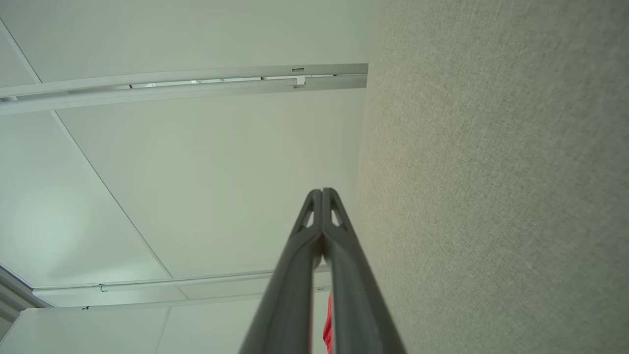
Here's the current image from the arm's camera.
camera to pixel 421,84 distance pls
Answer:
It's roughly 231 millimeters from the lens.
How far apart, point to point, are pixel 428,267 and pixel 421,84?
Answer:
They're about 183 millimeters apart.
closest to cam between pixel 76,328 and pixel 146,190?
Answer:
It's pixel 146,190.
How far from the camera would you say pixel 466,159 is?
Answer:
182 millimeters or so.
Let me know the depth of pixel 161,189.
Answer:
I'd say 935 millimeters.
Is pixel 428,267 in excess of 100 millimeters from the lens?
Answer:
Yes.
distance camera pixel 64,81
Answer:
Approximately 689 millimeters.
